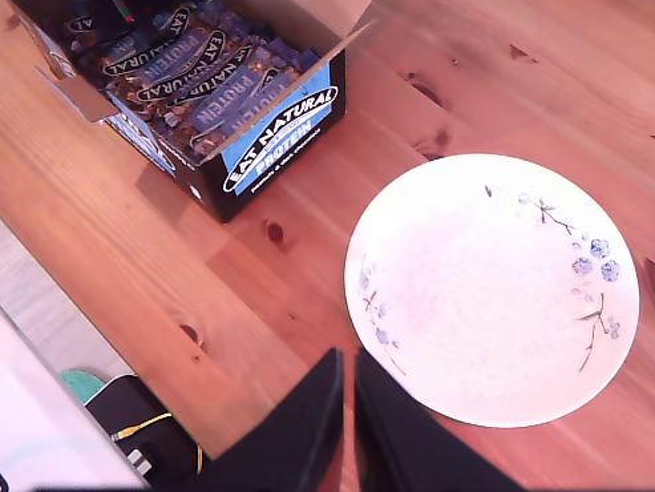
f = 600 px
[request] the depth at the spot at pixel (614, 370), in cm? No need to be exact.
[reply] approx. 38 cm
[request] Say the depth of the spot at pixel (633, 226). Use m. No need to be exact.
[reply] approx. 0.45 m
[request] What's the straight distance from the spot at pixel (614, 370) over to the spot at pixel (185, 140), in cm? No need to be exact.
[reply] approx. 34 cm
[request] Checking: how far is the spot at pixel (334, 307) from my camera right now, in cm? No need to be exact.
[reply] approx. 44 cm
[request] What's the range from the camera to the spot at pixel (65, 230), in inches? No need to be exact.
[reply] approx. 19 in
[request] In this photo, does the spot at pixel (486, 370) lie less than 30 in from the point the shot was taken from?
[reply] yes
